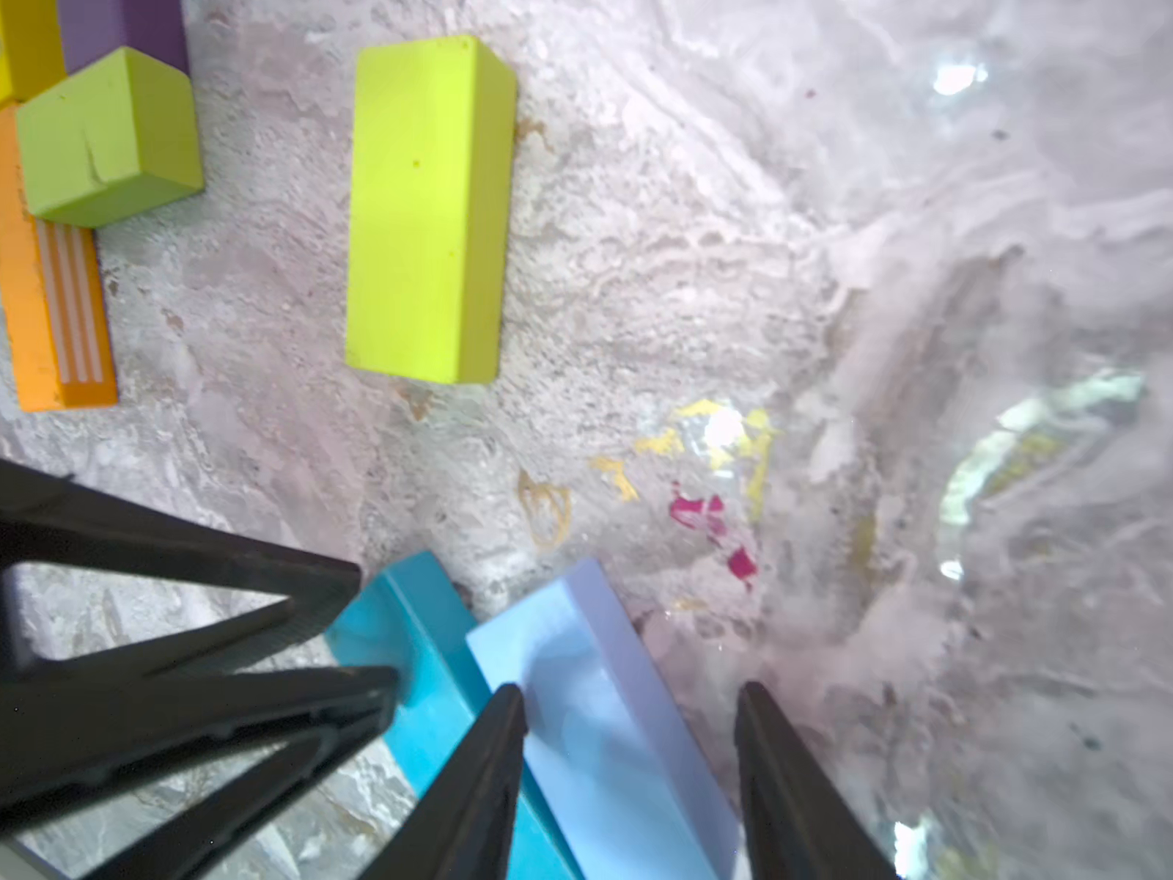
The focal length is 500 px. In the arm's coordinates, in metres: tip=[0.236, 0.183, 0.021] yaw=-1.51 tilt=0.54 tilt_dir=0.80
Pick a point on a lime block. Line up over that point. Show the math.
Lime block: at (426, 213)
Spot straight below the gripper: (627, 713)
Gap right in the image ≈ -0.041 m
Gap up in the image ≈ 0.090 m
Image right, in the arm's axes = (cos(yaw), sin(yaw)) = (cos(-1.51), sin(-1.51)) = (0.061, -0.998)
Image up, in the arm's axes = (-sin(yaw), cos(yaw)) = (0.998, 0.061)
Move = gap right · image right + gap up · image up = -0.041 · (0.061, -0.998) + 0.090 · (0.998, 0.061) = (0.087, 0.046) m
Goal = tip + move = (0.236, 0.183) + (0.087, 0.046) = (0.323, 0.229) m
Length of the move = √(0.087² + 0.046²) = 0.098 m
Already lined up (within 0.02 m)? 0.098 ≥ 0.02, so no
